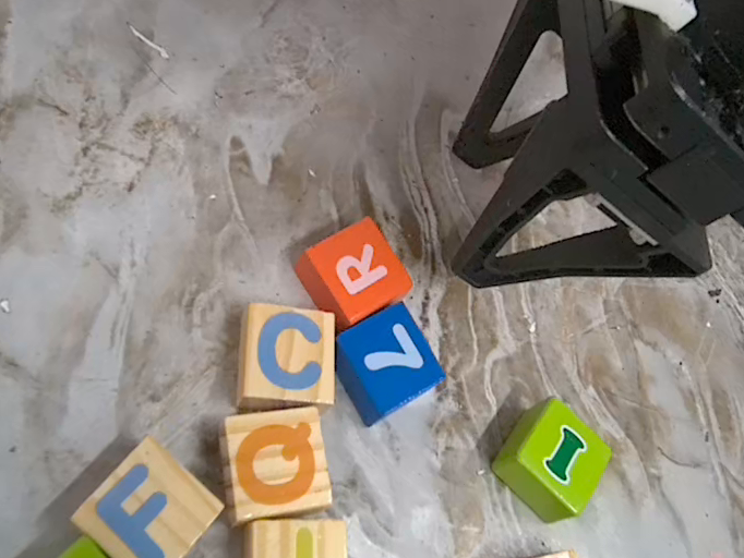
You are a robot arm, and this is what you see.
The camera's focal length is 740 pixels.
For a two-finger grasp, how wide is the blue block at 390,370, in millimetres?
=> About 32 millimetres
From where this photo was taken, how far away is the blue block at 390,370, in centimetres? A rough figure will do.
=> About 25 centimetres
